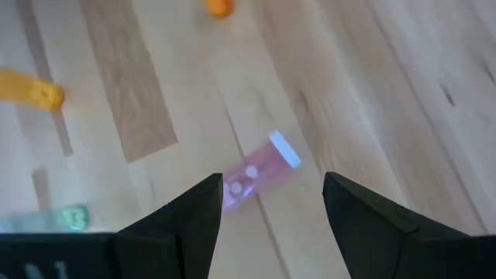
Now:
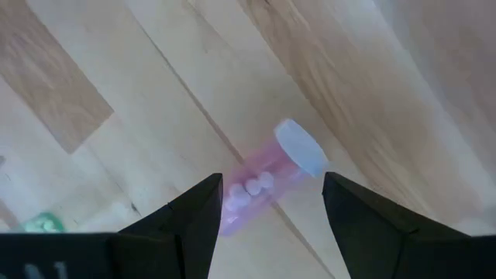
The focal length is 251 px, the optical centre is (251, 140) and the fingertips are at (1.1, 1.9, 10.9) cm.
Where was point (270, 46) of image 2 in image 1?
[300, 126]
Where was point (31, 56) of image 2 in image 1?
[135, 90]
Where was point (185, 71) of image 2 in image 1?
[240, 129]
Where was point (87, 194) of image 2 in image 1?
[124, 197]
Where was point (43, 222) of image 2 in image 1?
[76, 212]
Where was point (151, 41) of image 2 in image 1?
[224, 105]
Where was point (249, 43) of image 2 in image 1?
[286, 121]
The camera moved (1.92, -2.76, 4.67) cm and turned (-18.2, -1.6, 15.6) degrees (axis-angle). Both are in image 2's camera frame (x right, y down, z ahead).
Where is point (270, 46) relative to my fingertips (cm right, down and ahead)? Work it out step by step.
In image 1: (300, 126)
Lens distortion: small
Without the rotation = (300, 126) rotated by (18.2, 1.6, -15.6) degrees = (294, 27)
Shift in x = 294 − 270 = 24 px
Pixels from centre = 294 − 251 = 43 px
Depth = (focal length × move right − pixels from centre × move ahead) ÷ shift = (251 × 1.92 − 43 × 4.67) ÷ 24 = (481.92 − 200.81) ÷ 24 = 281.11 ÷ 24 = 11.7 cm
Right of the camera = (x − centre x) × depth ÷ focal length = (270 − 251) × 11.7 ÷ 251 = 0.9 cm
Down from the camera = (y − centre y) × depth ÷ focal length = (46 − 140) × 11.7 ÷ 251 = -4.4 cm
From the fingertips = (right, down, depth) − fingertips = (0.9, -4.4, 11.7) − (1.1, 1.9, 10.9) = (-0.2, -6.3, 0.8) cm
Between the fingers? no
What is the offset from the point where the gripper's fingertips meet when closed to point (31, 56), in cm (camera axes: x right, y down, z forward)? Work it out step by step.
In image 1: (135, 90)
Lens distortion: small
Without the rotation = (135, 90) rotated by (18.2, 1.6, -15.6) degrees = (111, 38)
Shift in x = 111 − 31 = 80 px
Pixels from centre = 111 − 251 = -140 px
Depth = (focal length × move right − pixels from centre × move ahead) ÷ shift = (251 × 1.92 − (-140) × 4.67) ÷ 80 = (481.92 − (-653.8)) ÷ 80 = 1135.72 ÷ 80 = 14.2 cm
Right of the camera ≈ -12.6 cm
Down from the camera ≈ -4.8 cm
From the fingertips = (right, down, depth) − fingertips = (-12.6, -4.8, 14.2) − (1.1, 1.9, 10.9) = (-13.7, -6.7, 3.3) cm
Between the fingers? no
